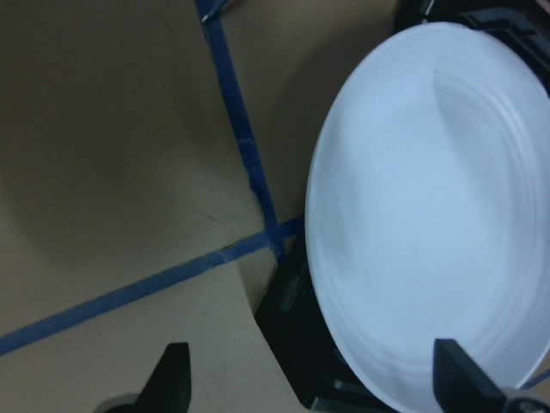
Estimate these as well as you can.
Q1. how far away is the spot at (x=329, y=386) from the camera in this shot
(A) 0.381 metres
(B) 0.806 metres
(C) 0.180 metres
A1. (C)

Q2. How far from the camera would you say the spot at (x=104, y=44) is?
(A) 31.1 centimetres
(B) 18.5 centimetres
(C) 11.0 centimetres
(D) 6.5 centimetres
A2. (B)

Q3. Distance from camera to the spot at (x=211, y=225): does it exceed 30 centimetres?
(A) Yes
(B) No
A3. (B)

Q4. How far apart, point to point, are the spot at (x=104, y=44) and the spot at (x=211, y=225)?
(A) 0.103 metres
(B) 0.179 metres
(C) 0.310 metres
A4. (A)

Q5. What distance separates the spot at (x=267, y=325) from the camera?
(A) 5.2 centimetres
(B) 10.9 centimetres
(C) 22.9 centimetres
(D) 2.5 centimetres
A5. (C)

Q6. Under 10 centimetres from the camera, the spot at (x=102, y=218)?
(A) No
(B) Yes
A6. (A)

